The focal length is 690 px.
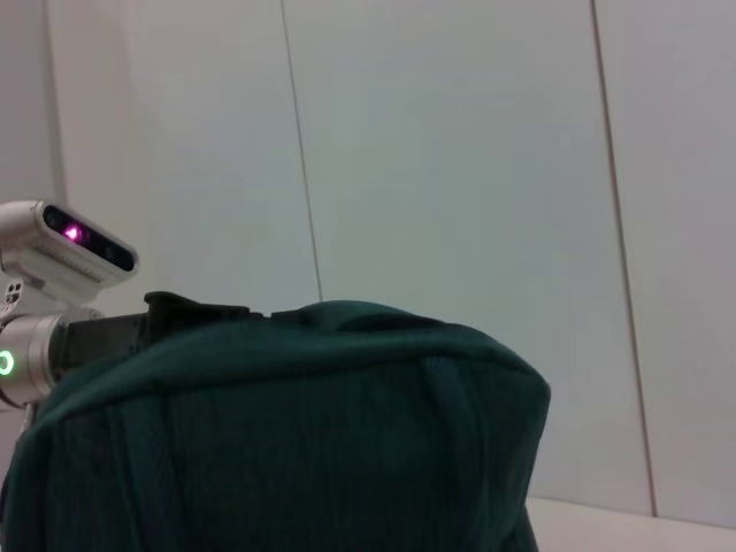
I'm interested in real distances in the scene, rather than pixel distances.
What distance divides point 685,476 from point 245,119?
0.654 metres

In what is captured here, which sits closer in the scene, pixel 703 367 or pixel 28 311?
pixel 28 311

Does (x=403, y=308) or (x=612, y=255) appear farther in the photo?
(x=403, y=308)

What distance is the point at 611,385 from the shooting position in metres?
0.587

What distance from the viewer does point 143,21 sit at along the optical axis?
1047 millimetres

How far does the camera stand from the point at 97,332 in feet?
1.329

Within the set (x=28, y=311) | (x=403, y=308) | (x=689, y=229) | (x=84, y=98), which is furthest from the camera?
(x=84, y=98)

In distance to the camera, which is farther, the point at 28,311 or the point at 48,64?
the point at 48,64

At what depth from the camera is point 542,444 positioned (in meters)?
0.642

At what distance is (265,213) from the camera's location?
35.48 inches

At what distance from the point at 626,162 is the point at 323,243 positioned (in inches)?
14.81

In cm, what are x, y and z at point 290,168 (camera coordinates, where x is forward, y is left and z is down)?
(85.5, 10.5, -13.6)

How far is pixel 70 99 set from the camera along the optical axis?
4.462ft

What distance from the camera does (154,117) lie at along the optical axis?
1.060 m

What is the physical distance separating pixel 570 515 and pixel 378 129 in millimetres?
423

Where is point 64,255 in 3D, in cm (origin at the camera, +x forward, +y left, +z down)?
(47.0, 20.8, -1.5)

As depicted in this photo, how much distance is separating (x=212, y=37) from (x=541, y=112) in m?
0.520

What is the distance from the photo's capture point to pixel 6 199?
1371 millimetres

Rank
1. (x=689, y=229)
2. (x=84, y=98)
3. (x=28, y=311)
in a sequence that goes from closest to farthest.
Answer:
(x=28, y=311), (x=689, y=229), (x=84, y=98)

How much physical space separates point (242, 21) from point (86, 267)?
0.513 m

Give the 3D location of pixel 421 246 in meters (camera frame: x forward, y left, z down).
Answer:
(0.719, -0.047, -0.033)

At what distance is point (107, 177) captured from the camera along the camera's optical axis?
1.270 m

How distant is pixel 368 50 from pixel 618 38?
277mm
